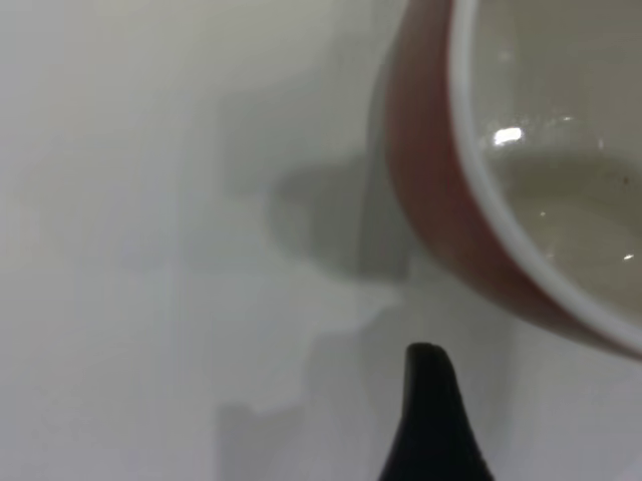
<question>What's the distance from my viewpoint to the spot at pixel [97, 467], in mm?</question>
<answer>205 millimeters</answer>
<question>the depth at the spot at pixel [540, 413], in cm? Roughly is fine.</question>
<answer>19 centimeters</answer>
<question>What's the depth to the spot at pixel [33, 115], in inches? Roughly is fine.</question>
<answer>8 inches</answer>
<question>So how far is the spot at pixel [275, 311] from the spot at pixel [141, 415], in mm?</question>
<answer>57 millimeters</answer>
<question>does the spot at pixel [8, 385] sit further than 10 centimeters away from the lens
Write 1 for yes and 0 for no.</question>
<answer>1</answer>
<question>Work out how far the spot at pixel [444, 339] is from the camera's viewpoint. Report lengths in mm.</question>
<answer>191 millimeters</answer>
